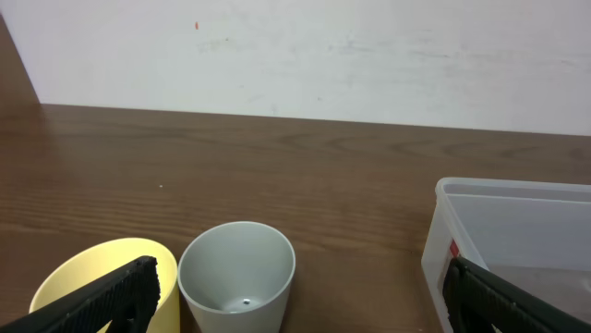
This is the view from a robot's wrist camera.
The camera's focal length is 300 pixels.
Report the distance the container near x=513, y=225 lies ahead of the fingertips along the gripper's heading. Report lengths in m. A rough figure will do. 0.17
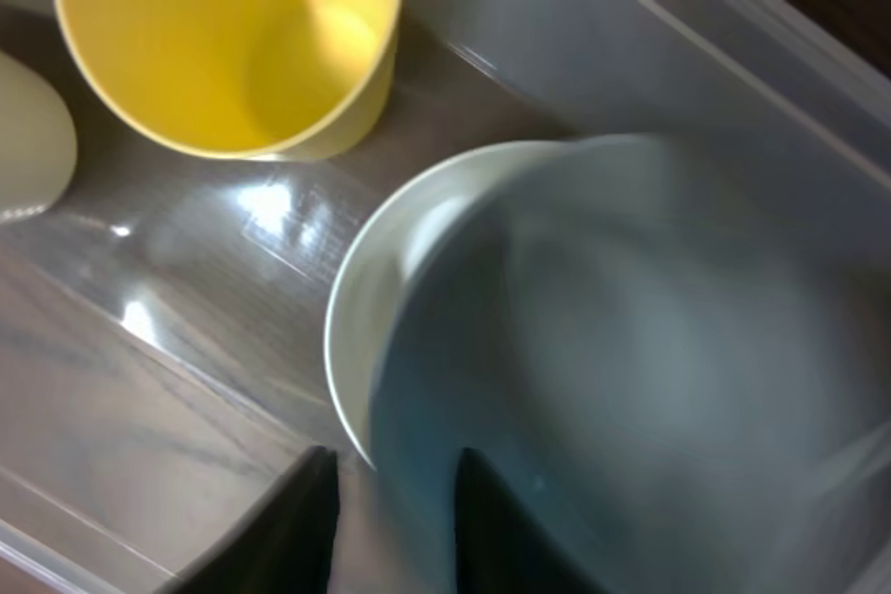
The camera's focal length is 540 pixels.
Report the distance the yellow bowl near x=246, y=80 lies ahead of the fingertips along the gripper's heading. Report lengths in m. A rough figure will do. 0.13
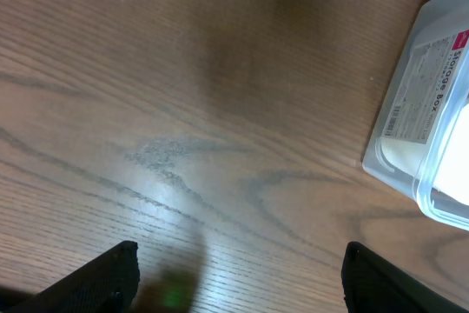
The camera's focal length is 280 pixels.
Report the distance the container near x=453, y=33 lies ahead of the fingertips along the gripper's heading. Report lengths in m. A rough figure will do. 0.14
